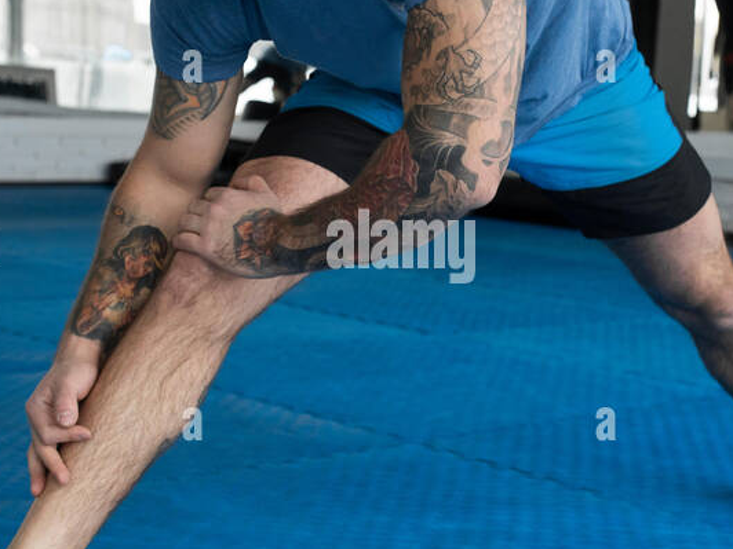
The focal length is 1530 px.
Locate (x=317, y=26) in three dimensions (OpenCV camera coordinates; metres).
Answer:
(-0.07, -0.34, 2.09)

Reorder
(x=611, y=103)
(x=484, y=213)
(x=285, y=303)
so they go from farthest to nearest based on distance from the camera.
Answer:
(x=484, y=213), (x=285, y=303), (x=611, y=103)

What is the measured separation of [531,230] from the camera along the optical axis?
325 inches

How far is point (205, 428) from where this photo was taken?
351 centimetres

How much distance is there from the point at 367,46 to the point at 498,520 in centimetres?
107

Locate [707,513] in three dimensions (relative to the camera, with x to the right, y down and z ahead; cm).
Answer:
(65, 46, 289)

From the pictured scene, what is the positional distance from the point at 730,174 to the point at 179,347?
626 centimetres

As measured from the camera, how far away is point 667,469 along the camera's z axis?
10.5ft

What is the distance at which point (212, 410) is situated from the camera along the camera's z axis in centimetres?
368

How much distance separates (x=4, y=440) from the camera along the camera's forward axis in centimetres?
330

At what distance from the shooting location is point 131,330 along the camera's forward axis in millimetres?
2028

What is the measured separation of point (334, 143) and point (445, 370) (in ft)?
6.75

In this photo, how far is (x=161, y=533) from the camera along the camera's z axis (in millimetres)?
2706

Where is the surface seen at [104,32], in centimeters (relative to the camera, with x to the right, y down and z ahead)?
(-173, -160, 1018)

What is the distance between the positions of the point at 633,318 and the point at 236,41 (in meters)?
3.32

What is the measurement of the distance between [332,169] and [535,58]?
12.8 inches

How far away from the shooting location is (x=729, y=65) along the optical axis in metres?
7.82

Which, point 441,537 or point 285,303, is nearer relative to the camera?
point 441,537

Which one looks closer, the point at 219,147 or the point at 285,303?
the point at 219,147

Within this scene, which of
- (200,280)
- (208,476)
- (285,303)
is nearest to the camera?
(200,280)

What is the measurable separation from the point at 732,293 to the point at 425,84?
3.58 ft

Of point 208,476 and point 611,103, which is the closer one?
point 611,103

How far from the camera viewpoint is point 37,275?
5785mm
